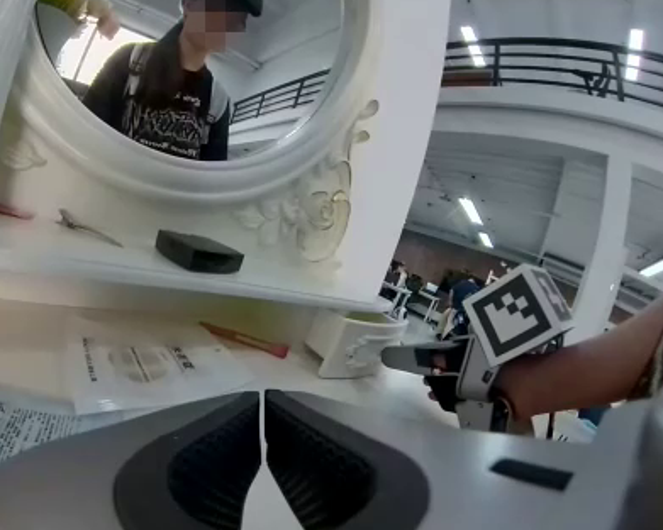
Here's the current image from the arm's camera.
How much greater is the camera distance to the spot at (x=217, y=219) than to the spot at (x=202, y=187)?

4.1 cm

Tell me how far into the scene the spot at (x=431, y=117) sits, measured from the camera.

70.5 cm

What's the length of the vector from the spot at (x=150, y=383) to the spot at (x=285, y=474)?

14.0 cm

